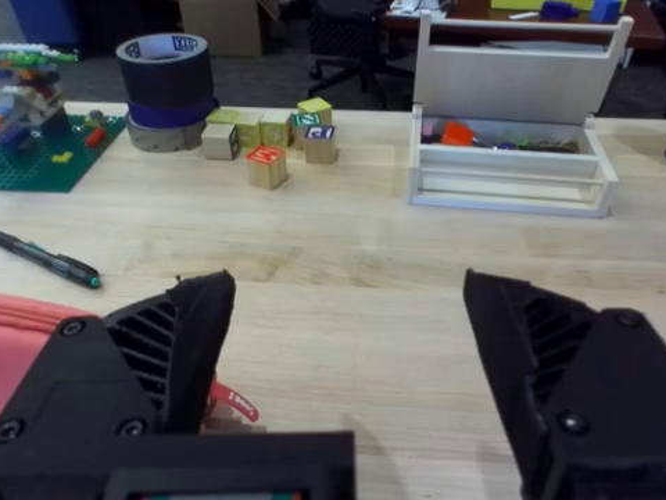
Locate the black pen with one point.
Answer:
[42,257]

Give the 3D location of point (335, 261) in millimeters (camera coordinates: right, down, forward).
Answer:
(2, 10, 425)

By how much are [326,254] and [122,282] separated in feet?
0.543

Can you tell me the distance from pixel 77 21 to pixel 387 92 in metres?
1.979

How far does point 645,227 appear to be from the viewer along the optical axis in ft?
1.474

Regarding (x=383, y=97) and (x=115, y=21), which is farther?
(x=115, y=21)

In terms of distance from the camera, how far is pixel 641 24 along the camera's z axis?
1.251 m

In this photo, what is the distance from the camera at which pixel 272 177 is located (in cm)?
50.0

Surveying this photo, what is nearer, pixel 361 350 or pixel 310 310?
pixel 361 350

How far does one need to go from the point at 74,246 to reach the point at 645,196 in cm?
53.2

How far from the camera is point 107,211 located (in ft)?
1.588

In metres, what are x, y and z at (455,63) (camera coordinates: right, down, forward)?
(0.117, -0.178, 0.479)

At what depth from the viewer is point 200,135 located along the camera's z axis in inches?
22.47

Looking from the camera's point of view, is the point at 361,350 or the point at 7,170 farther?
the point at 7,170

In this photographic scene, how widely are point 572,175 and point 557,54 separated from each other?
11.2 centimetres

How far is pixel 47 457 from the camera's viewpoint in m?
0.102

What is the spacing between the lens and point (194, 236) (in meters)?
0.453

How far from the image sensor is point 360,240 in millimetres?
445
